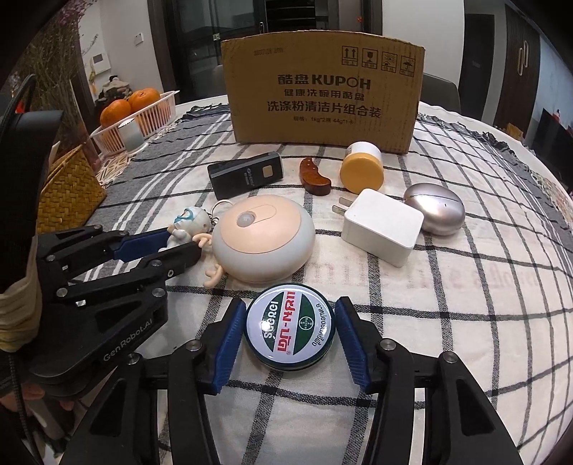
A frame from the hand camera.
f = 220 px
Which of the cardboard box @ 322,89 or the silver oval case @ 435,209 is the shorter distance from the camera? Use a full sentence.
Comparing how far the cardboard box @ 322,89 and the silver oval case @ 435,209 are from the camera, the nearer is the silver oval case.
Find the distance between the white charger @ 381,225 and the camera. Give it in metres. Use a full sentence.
As far as I can tell, the white charger @ 381,225 is 0.140 meters from the camera.
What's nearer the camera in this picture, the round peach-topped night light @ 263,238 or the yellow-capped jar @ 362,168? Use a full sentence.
Of the round peach-topped night light @ 263,238 and the yellow-capped jar @ 362,168, nearest the camera position is the round peach-topped night light.
